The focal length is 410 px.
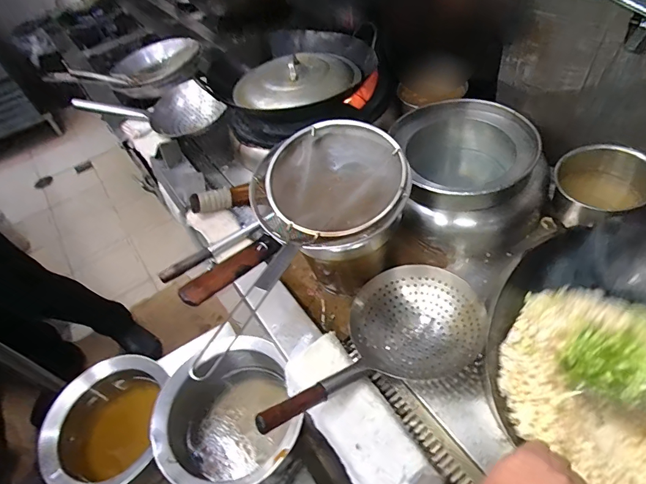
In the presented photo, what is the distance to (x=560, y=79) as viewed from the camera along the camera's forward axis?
0.813 metres

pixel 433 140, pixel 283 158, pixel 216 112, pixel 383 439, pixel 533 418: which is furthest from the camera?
pixel 216 112

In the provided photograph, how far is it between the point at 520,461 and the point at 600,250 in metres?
0.408

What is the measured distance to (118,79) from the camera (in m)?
1.481

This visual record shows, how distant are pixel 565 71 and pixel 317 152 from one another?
521mm

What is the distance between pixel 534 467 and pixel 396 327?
40.4cm

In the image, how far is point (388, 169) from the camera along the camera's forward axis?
0.735m

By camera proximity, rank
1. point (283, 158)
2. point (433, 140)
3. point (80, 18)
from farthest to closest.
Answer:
point (80, 18), point (433, 140), point (283, 158)

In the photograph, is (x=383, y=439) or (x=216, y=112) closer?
(x=383, y=439)

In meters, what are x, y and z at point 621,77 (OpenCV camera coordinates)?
(0.550, -0.303, 0.736)

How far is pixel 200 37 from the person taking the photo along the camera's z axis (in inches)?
65.35

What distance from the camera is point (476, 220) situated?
0.862m

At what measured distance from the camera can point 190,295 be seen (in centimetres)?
56.5

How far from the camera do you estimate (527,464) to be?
1.288 feet

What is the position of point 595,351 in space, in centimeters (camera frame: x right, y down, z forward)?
(38.9, 15.6, 56.9)

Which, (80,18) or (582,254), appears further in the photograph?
(80,18)

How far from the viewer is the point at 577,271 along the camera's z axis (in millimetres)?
642

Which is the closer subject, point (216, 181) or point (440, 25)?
point (440, 25)

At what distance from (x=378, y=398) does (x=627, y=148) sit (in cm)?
67.0

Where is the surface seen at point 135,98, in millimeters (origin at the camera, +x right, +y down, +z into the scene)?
(-644, -493, 1441)

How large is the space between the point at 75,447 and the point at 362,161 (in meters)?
0.781

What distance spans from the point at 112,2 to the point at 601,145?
250.7 centimetres

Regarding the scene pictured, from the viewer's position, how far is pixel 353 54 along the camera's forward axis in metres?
1.131
